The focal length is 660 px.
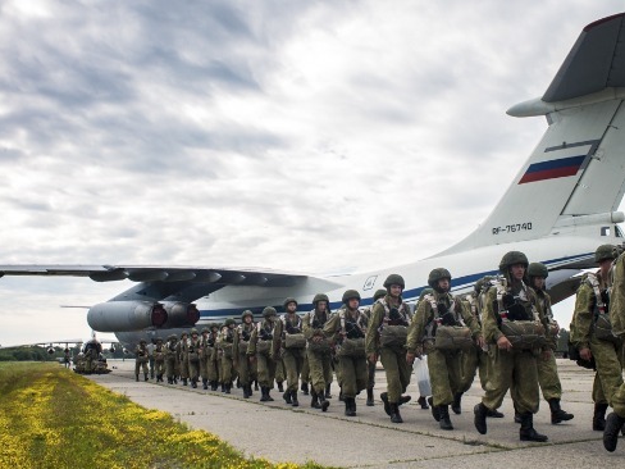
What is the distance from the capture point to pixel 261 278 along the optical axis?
24.1 meters

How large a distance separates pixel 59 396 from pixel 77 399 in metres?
1.28

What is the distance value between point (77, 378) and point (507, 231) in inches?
663

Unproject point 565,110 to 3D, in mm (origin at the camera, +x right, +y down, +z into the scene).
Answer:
(5800, -2836, 14762)

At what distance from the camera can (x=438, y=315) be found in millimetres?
8386

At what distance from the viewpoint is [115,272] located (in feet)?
76.8

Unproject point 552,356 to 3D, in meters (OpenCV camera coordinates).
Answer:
(2.82, 1.44, 7.58)

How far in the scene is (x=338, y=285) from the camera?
2300 centimetres

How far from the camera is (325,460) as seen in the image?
5.48 metres

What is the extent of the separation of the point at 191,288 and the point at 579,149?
54.1ft

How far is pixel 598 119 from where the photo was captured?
566 inches

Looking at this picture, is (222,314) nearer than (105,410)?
No

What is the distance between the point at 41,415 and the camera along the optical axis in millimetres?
9947

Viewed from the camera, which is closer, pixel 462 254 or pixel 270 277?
pixel 462 254

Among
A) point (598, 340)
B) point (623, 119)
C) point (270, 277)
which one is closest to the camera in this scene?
point (598, 340)

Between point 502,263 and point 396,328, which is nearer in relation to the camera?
point 502,263

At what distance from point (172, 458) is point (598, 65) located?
11491 mm

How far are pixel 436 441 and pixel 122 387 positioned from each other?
1405 centimetres

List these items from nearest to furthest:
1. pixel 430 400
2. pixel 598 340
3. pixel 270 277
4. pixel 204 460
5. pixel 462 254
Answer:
pixel 204 460 < pixel 598 340 < pixel 430 400 < pixel 462 254 < pixel 270 277

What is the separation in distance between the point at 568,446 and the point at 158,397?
32.8ft

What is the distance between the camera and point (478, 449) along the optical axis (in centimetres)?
588

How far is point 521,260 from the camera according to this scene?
22.8 feet

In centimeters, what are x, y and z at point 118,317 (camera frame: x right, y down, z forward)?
(-710, 304, 2460)
